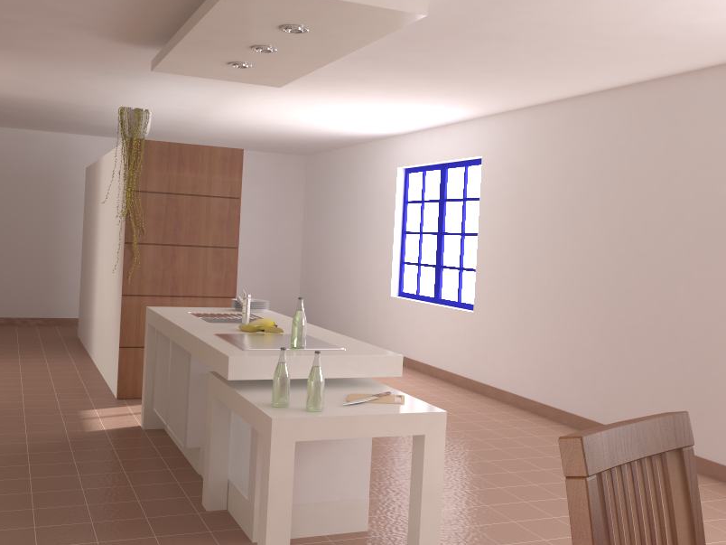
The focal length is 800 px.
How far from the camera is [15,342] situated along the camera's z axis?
8.66m

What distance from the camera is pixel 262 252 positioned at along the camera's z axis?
1142 cm

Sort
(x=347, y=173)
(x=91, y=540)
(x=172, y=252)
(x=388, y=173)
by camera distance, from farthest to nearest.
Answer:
(x=347, y=173), (x=388, y=173), (x=172, y=252), (x=91, y=540)

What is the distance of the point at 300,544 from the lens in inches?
136

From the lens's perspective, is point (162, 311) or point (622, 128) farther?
point (622, 128)

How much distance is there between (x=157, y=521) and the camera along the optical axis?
11.9ft

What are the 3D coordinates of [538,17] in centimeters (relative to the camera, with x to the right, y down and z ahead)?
(90, -130, 408)

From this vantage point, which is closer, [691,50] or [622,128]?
[691,50]

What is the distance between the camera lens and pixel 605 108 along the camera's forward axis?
5846 millimetres

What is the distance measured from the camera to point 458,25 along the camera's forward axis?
430 centimetres

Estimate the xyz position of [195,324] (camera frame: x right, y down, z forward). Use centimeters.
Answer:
(-93, 29, 443)

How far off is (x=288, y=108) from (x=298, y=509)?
4.60m

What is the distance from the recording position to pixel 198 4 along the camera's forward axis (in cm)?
411

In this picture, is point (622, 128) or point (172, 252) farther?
point (172, 252)

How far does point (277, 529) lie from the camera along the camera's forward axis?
2983 millimetres

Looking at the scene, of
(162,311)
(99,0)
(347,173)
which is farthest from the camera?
(347,173)

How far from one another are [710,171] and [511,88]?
1589mm

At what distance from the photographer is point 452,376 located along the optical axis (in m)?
7.67

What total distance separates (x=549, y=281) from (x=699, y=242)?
4.93 feet

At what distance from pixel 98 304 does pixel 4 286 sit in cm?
326

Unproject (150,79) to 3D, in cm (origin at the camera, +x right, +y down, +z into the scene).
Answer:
(-168, -153, 624)

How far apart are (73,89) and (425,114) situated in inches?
123

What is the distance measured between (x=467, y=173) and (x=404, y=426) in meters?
4.93
